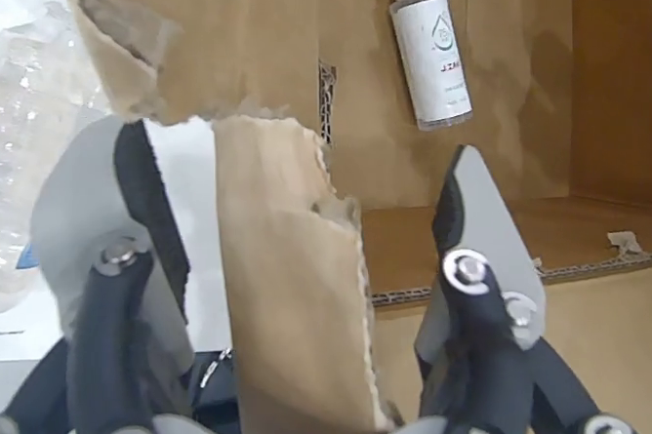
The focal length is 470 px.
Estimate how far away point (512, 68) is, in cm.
39.5
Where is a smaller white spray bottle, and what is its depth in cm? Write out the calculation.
Location: (419, 11)
Endpoints: (396, 34), (451, 20)
Span in the image = sqrt((451 - 396)**2 + (34 - 20)**2) = 57 px
Real span ~ 4.0 cm
Depth = focal length * real span / span in the image = 470 * 4.0 / 57 = 33.0 cm
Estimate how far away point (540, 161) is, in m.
0.41
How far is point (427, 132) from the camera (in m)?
0.37
